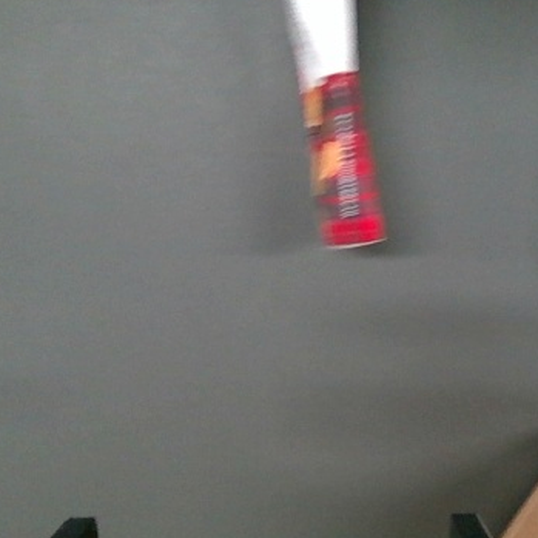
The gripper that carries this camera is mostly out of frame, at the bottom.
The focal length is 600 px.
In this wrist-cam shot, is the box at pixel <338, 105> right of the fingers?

Yep.

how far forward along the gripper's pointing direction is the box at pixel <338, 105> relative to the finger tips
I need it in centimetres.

27.7 cm.

